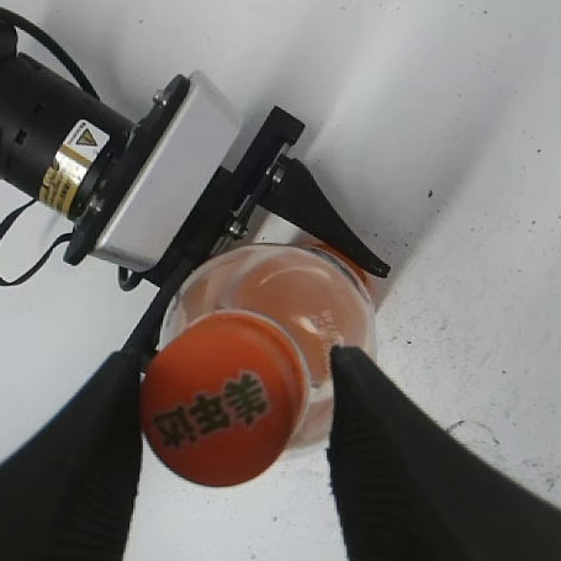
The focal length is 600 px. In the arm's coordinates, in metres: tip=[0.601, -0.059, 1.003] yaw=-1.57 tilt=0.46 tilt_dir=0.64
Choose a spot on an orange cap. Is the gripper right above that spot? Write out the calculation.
Orange cap: at (222, 400)
Spot straight below the gripper: (237, 400)
Error right in the image: about 0.002 m
Error up in the image: about 0.005 m
Image right, in the arm's axes = (cos(yaw), sin(yaw)) = (cos(-1.57), sin(-1.57)) = (0.001, -1.000)
Image up, in the arm's axes = (-sin(yaw), cos(yaw)) = (1.000, 0.001)
Move = error right * image right + error up * image up = 0.002 * (0.001, -1.000) + 0.005 * (1.000, 0.001) = (0.005, -0.002) m
Target = tip + move = (0.601, -0.059) + (0.005, -0.002) = (0.606, -0.061) m
Length of the move = sqrt(0.005^2 + (-0.002)^2) = 0.005 m
Lined up (within 0.02 m)? 0.005 < 0.02, so yes
